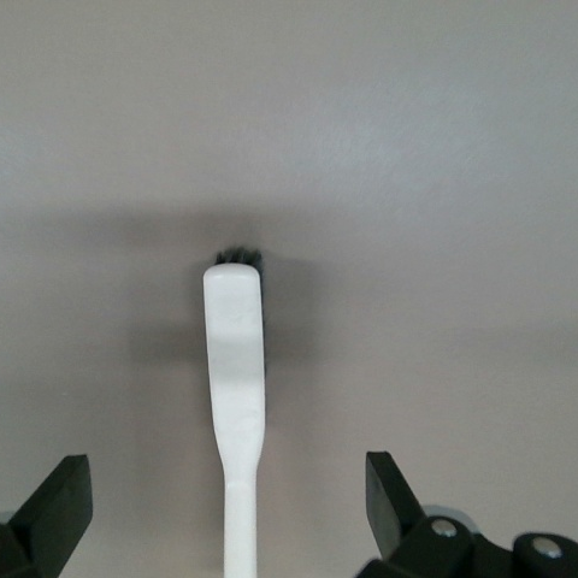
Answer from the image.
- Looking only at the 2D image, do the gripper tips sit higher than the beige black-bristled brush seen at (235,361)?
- No.
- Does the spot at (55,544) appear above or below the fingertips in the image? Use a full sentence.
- In the image, the spot at (55,544) is below the fingertips.
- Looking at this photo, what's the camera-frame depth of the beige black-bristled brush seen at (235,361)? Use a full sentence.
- The beige black-bristled brush seen at (235,361) appears at a camera distance of 31.0 centimeters.
